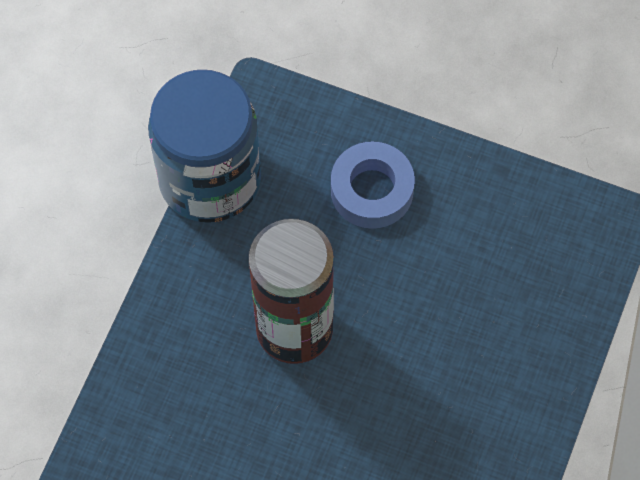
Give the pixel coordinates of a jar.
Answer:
[205,145]

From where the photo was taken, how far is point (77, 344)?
1.304m

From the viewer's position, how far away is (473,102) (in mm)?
1376

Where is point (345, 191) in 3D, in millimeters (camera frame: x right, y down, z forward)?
(18, -34, 1327)

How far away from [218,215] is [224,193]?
1.33 inches

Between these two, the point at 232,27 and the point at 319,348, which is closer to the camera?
the point at 319,348

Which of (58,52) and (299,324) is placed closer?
(299,324)

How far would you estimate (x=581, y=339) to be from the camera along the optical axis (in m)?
1.303

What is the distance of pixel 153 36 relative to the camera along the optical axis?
4.587 ft

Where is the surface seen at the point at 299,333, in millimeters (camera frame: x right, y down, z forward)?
(-13, 61, 1238)

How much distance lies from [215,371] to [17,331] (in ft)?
0.461

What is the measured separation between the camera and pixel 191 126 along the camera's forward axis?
1253mm

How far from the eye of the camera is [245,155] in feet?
4.156

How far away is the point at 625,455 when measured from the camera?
2.221 m

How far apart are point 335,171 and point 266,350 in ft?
0.455

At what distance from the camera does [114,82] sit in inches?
54.47

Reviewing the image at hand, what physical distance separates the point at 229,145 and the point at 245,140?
1.5 cm

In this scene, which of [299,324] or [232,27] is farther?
[232,27]
